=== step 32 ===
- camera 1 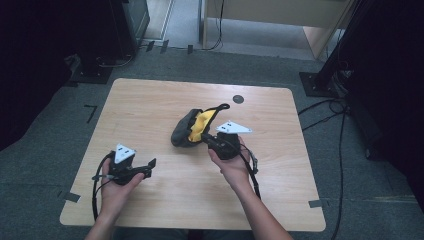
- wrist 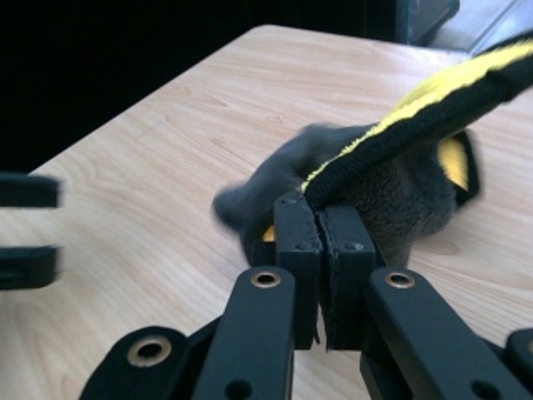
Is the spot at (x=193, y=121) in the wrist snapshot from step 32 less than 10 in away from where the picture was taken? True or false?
false

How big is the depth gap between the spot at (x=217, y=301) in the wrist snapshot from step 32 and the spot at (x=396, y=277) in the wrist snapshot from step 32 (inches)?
7.2 in

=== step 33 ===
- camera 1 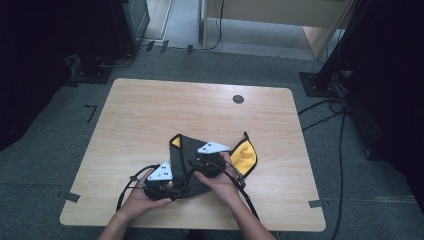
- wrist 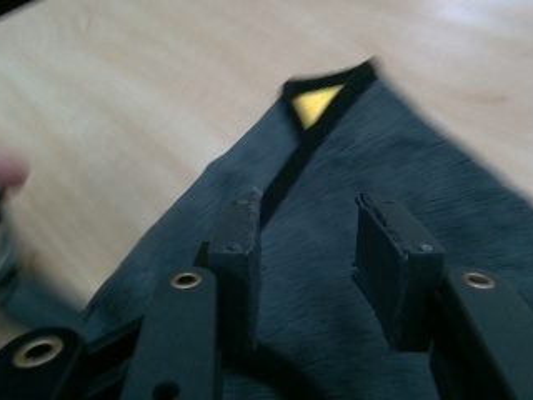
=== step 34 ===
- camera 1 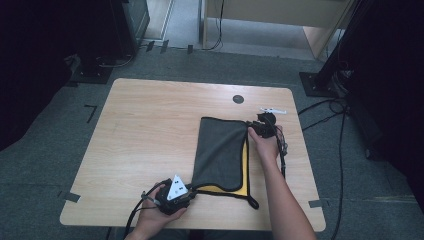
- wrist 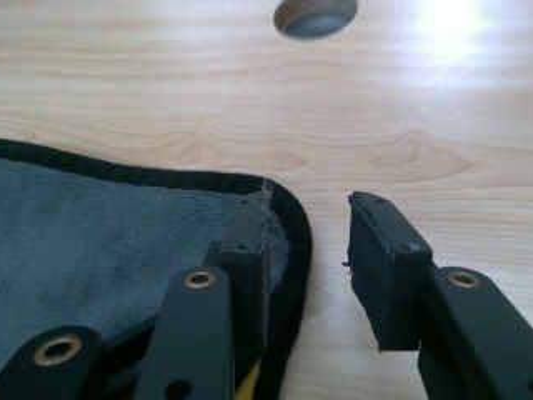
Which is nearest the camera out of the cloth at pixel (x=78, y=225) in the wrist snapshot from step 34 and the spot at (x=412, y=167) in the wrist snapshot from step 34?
the spot at (x=412, y=167) in the wrist snapshot from step 34

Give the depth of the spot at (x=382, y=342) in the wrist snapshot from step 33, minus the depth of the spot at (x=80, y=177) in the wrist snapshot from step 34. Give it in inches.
-3.0 in

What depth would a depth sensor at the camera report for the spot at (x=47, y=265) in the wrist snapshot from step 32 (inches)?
7.8 in

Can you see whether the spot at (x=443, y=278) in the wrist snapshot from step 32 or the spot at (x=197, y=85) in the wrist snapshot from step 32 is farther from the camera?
the spot at (x=197, y=85) in the wrist snapshot from step 32

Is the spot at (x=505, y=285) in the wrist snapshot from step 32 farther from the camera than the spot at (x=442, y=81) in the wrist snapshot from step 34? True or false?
true

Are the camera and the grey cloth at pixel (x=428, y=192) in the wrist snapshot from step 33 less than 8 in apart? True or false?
true

